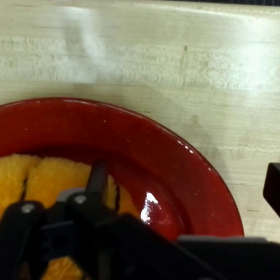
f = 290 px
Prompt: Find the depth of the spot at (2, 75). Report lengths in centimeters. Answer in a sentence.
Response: The z-distance from the camera to the spot at (2, 75) is 19.1 cm.

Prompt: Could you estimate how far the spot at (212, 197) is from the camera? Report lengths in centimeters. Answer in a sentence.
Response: The spot at (212, 197) appears at a camera distance of 19.5 cm.

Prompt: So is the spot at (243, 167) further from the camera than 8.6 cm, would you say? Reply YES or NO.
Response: YES

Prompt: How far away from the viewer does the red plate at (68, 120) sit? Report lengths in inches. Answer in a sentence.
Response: The red plate at (68, 120) is at a depth of 7.2 in.

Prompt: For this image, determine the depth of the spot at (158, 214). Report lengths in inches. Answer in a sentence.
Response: Measured from the camera, the spot at (158, 214) is 8.6 in away.

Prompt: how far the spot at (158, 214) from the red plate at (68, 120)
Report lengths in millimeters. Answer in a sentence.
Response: The spot at (158, 214) and the red plate at (68, 120) are 99 mm apart.

